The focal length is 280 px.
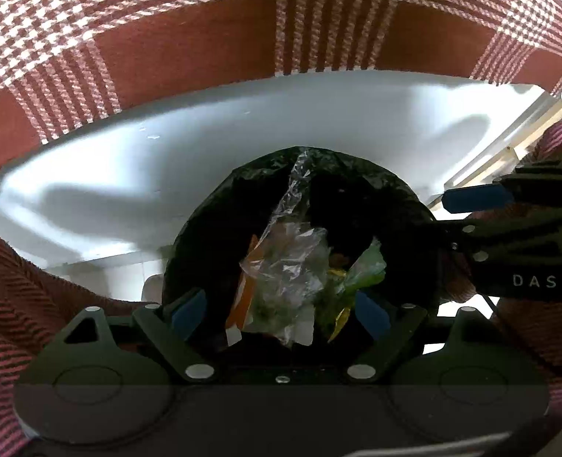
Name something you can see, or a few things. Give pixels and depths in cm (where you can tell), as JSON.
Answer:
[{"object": "orange wrapper", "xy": [242, 302]}, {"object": "black bag", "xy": [247, 184], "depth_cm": 29.6}, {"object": "pale floor", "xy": [111, 268], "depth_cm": 66.5}, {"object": "white tabletop", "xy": [210, 147], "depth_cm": 34.0}]

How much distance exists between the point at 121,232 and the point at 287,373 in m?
0.556

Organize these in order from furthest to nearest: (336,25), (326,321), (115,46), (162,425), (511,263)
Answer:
(326,321) > (336,25) > (115,46) > (511,263) > (162,425)

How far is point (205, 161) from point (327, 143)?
178 mm

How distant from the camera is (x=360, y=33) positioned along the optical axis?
16.2 cm

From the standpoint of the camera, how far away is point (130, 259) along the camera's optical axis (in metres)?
0.645

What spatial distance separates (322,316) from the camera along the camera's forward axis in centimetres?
38.5

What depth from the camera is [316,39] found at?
16.4cm

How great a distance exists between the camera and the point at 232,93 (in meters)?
0.264

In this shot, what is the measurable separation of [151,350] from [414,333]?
8.1 cm

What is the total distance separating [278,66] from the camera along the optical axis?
0.599ft

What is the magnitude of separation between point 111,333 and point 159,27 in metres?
0.171

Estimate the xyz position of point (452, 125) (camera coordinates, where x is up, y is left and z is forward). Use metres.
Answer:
(0.178, -0.299, 0.388)

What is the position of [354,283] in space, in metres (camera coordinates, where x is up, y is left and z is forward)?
(-0.074, -0.099, 0.355)

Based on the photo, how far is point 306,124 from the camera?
339 millimetres

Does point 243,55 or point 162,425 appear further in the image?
point 243,55

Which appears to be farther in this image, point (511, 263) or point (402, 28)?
point (402, 28)

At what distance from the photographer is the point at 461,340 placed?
63mm
